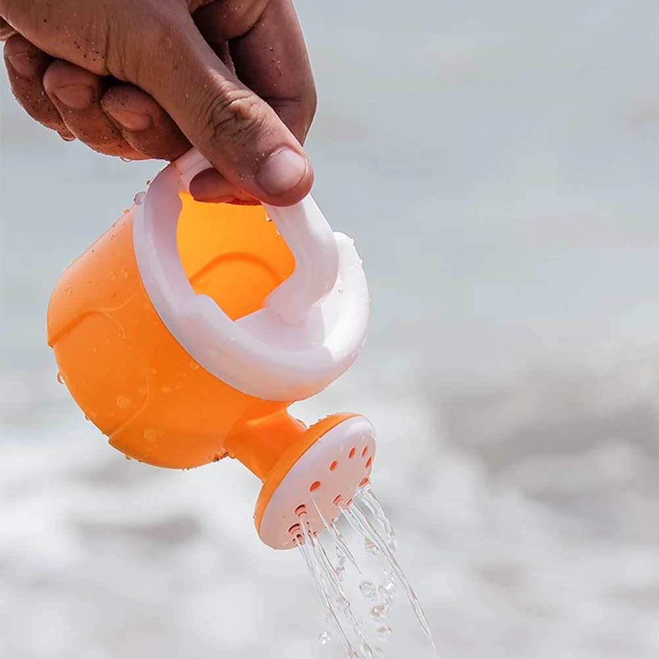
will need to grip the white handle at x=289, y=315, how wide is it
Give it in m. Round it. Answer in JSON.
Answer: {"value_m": 0.07}
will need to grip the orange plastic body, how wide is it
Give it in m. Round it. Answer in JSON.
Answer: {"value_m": 0.08}
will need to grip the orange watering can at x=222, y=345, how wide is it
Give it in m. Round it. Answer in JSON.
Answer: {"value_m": 0.09}
